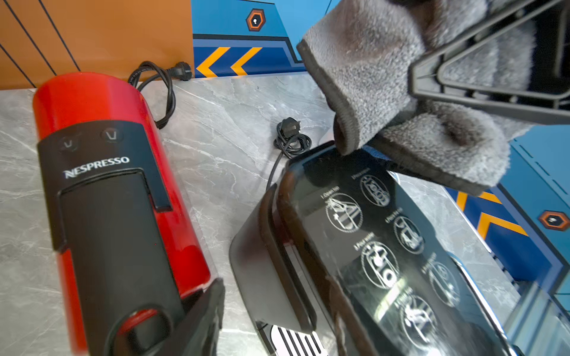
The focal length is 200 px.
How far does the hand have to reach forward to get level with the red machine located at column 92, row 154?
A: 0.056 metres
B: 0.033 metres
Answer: A
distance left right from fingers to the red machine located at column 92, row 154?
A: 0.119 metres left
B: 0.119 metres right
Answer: A
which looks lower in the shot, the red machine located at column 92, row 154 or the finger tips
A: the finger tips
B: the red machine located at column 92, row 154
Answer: A
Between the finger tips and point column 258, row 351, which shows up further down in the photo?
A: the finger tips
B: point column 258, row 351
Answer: B
